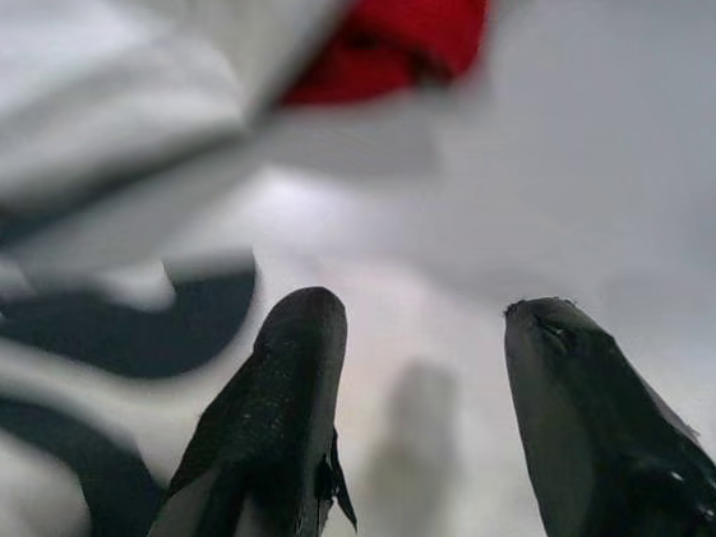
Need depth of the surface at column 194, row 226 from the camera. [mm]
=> Approx. 207 mm
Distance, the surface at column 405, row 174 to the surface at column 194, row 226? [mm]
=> Approx. 87 mm
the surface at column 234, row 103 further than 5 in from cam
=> Yes
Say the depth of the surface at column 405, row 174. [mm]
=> Approx. 209 mm
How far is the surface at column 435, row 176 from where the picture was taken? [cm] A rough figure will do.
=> Approx. 21 cm
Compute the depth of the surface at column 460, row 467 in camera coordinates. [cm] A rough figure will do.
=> Approx. 14 cm
